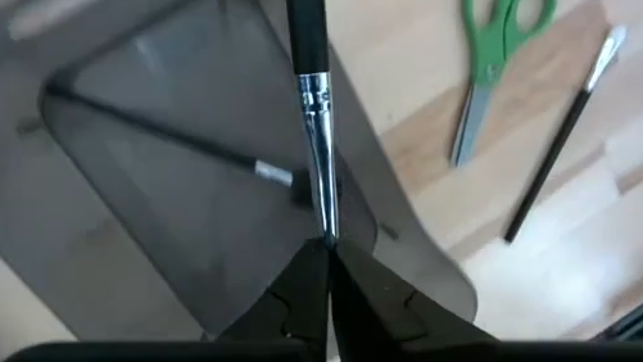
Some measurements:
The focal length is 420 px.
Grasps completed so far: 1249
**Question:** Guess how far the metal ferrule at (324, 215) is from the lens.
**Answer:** Approx. 98 millimetres

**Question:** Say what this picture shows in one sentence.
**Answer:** A gripper holds a brush over a wooden surface with a grey tray, another brush, green-handled scissors and a slim dark-handled tool.

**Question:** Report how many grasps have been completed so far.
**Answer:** So far, 1249 grasps have been completed.

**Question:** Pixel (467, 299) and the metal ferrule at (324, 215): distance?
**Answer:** Approx. 229 millimetres

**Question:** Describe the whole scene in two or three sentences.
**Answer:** A dark gripper holds a black-handled brush by its silver metal part above a light wooden surface. Below it is a grey tray with another dark-handled brush lying in it. To the right, a pair of green-handled scissors and a thin dark-handled tool with a silvery end rest on the wood.

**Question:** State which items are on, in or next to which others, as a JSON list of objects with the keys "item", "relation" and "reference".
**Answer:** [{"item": "dark-handled brush", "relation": "in", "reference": "grey tray"}, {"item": "green-handled scissors", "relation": "on", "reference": "wooden surface"}, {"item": "thin dark-handled tool with silvery end", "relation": "next to", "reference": "green-handled scissors"}]

